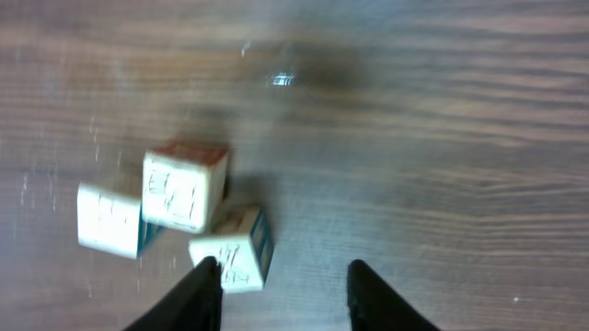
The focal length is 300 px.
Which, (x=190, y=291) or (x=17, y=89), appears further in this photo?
(x=17, y=89)

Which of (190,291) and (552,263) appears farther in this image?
(552,263)

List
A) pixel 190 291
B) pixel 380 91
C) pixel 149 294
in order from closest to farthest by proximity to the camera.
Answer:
pixel 190 291, pixel 380 91, pixel 149 294

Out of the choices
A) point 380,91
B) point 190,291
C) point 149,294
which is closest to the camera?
point 190,291

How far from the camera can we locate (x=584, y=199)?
0.465 ft

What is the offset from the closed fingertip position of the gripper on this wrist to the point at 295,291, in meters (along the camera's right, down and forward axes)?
(0.003, 0.041, 0.083)

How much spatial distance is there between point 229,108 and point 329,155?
5.4 centimetres

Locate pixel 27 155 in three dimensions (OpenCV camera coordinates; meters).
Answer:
(-0.150, -0.005, 0.168)

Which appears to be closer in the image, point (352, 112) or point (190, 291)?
point (190, 291)

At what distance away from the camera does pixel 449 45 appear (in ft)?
0.42

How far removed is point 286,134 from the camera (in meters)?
0.15

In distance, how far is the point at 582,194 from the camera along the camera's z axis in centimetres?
14.1

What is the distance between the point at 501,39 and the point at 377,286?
0.12 m

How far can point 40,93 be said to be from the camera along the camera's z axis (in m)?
0.15

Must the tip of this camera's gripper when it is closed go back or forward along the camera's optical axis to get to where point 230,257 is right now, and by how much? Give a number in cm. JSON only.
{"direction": "forward", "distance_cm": 4.3}

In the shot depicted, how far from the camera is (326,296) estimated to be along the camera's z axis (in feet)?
0.58

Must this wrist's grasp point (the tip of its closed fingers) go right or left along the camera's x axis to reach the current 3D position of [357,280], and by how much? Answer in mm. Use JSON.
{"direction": "right", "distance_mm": 19}

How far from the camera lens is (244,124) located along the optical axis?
14.8 cm

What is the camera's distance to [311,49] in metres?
0.13

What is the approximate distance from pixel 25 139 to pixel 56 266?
8.5 centimetres

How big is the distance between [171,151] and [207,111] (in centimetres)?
2.6

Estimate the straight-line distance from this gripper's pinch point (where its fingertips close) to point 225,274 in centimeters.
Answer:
5.9

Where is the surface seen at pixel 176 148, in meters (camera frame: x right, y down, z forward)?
(-0.055, -0.008, 0.143)

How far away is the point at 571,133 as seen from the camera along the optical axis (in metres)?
0.13

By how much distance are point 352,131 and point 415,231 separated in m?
0.06

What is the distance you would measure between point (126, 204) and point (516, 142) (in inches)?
7.15

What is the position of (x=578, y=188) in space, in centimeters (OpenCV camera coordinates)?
(13.6, 1.1, 14.0)
